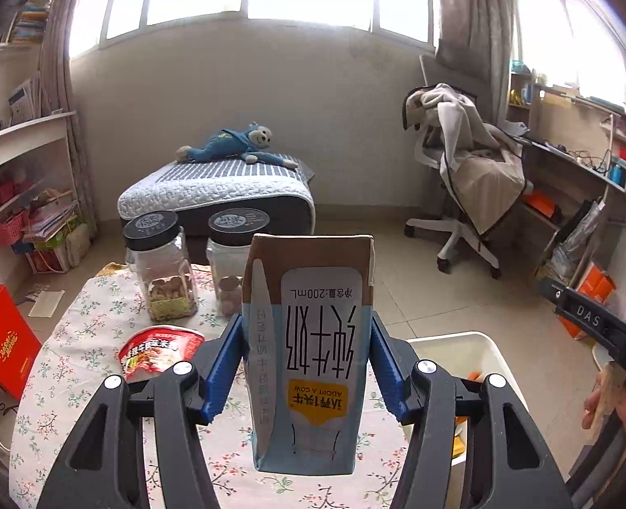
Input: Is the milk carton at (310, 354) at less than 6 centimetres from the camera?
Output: nope
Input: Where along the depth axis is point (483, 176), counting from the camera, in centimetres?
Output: Depth: 73.6 centimetres.
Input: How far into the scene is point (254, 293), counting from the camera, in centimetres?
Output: 9.7 centimetres.
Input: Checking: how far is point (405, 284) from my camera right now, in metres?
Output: Close to 0.944 metres.
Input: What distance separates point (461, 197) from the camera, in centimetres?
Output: The camera is 79.3 centimetres from point (461, 197).
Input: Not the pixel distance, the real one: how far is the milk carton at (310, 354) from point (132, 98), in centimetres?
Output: roughly 135.4 centimetres
